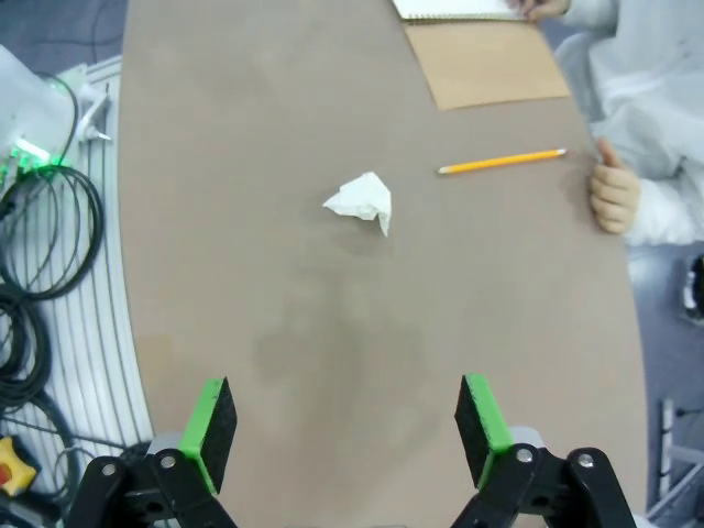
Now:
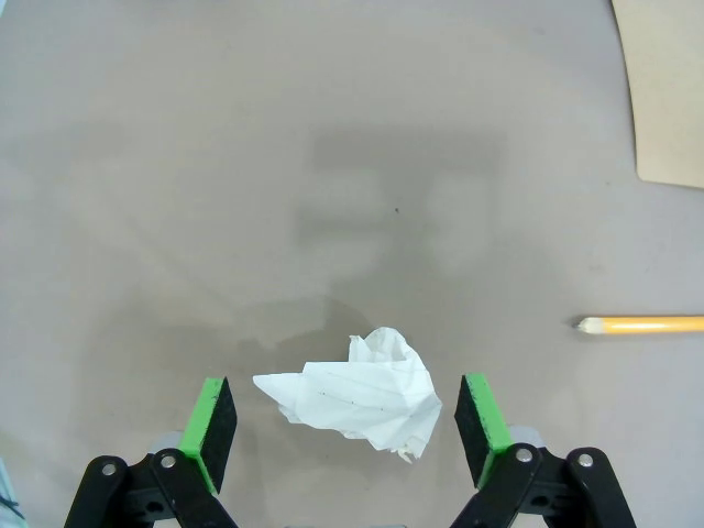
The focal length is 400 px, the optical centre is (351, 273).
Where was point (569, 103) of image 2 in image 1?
[406, 97]
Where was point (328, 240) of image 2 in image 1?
[332, 164]
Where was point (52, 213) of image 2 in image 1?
[197, 186]
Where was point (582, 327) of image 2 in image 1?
[439, 171]
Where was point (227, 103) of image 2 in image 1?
[279, 127]
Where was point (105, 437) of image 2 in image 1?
[237, 292]
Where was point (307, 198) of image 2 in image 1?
[320, 152]
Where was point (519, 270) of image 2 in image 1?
[406, 158]
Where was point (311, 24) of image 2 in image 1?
[304, 93]
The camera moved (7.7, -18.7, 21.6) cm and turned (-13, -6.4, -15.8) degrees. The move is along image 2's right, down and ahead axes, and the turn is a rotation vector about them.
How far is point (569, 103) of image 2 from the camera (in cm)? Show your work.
Match in image 1: (406, 97)
Lens distortion: too large to triangulate
Depth ≈ 14.9 cm
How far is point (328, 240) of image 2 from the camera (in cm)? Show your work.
Match in image 1: (332, 164)
Lens distortion: small
Without the rotation = (332, 164) rotated by (13, 6.4, 15.8) degrees = (424, 64)
Shift in y = 64 - 240 = -176 px
Pixels from centre = 64 - 273 = -209 px
Depth = (focal length · move down - pixels from centre · move ahead) / shift = (400 · (-18.7) - (-209) · 21.6) / (-176) = (-7480 - (-4514.4)) / (-176) = -2965.6 / (-176) = 16.8 cm
